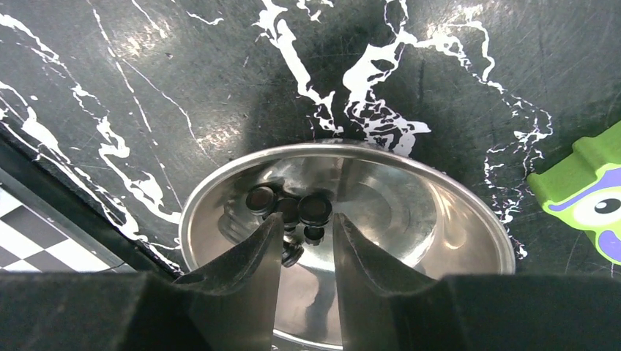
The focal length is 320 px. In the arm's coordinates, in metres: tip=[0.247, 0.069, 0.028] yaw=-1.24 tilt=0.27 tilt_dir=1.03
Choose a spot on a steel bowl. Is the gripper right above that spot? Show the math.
Steel bowl: at (412, 210)
Spot straight below the gripper: (309, 212)
Offset right in the picture ≈ 0.050 m
Offset up in the picture ≈ -0.002 m
Picture right, in the arm's axes = (cos(yaw), sin(yaw)) = (cos(-1.24), sin(-1.24)) = (0.325, -0.946)
Picture up, in the arm's axes = (-sin(yaw), cos(yaw)) = (0.946, 0.325)
Move = offset right × picture right + offset up × picture up = 0.050 × (0.325, -0.946) + (-0.002) × (0.946, 0.325) = (0.014, -0.048) m
New position = tip + move = (0.247, 0.069) + (0.014, -0.048) = (0.261, 0.021) m
Distance to move = √(0.014² + (-0.048)²) = 0.050 m
Lined up (within 0.02 m)? 0.050 ≥ 0.02, so no
